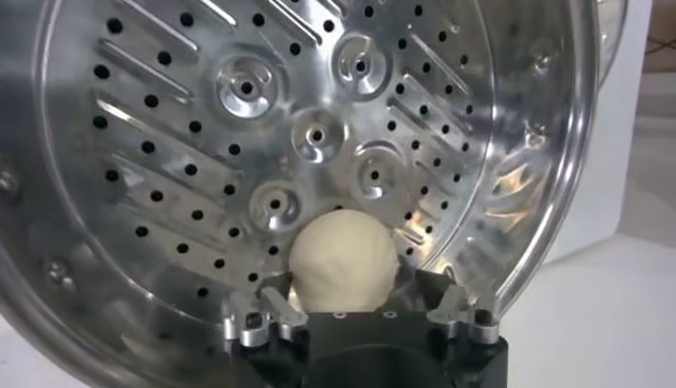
The Euclidean distance from the perforated tray at pixel (212, 159) to the spot at pixel (513, 215) measures 0.204 meters.
From the spot at pixel (186, 257) to the spot at pixel (139, 116) it is 0.087 meters.
Comparing the spot at pixel (99, 186) and the spot at pixel (2, 118), the smaller distance from the camera belongs to the spot at pixel (2, 118).
In camera coordinates, the perforated tray at pixel (212, 159) has a depth of 0.204 meters.
Of the spot at pixel (139, 116) and the spot at pixel (513, 215), the camera is closer to the spot at pixel (139, 116).
The spot at pixel (186, 257) is at a depth of 0.215 meters.
